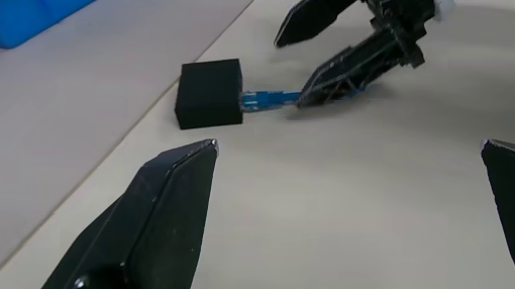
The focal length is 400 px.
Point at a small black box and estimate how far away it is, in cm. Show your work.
Pixel: (209, 96)
Edges: (176, 97), (242, 90)
Size in the image = sqrt((242 - 176)**2 + (97 - 90)**2) = 66 px
Actual size ~ 4.4 cm
Distance from the camera = focal length * actual size / size in the image = 400 * 4.4 / 66 = 26.7 cm
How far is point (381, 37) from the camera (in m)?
0.248
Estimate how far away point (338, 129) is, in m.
0.265
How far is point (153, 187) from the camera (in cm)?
7.1
